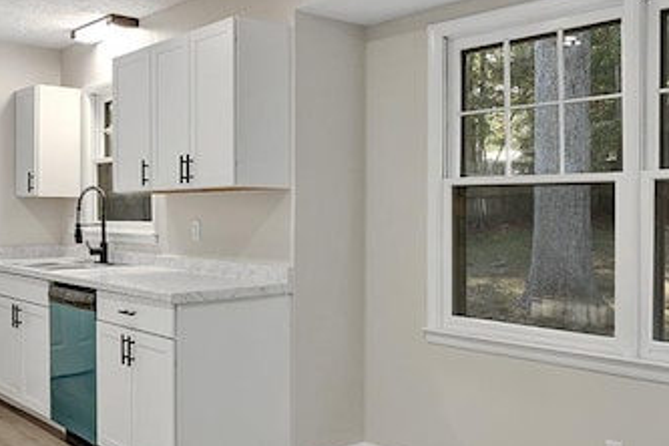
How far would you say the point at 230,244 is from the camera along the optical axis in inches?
166

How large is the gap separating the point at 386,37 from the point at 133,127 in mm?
1484

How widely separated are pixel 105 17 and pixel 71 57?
1084mm

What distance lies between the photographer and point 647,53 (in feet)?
9.56

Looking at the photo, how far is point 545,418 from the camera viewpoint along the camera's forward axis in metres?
3.20

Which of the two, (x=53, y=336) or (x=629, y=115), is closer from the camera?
(x=629, y=115)

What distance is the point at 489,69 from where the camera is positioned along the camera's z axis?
3.54 m

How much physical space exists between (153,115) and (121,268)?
3.38ft

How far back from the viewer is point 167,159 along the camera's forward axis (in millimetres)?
4063

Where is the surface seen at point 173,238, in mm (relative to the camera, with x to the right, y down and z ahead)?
(-948, 90, 4669)

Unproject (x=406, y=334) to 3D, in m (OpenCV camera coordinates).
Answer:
(0.35, 0.54, 3.81)

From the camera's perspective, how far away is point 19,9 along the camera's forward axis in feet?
15.3

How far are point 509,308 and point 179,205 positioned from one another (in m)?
2.09

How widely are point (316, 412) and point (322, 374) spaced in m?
0.18

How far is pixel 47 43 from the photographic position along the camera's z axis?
560cm

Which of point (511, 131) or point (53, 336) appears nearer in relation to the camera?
point (511, 131)

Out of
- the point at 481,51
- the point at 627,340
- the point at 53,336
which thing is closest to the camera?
the point at 627,340

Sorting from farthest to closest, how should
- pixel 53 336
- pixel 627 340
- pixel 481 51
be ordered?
pixel 53 336 > pixel 481 51 > pixel 627 340

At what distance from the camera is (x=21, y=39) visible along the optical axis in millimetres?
5472

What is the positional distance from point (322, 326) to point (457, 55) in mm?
1444

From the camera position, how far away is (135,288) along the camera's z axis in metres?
3.57

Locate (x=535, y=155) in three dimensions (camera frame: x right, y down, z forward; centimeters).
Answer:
(86, -29, 336)
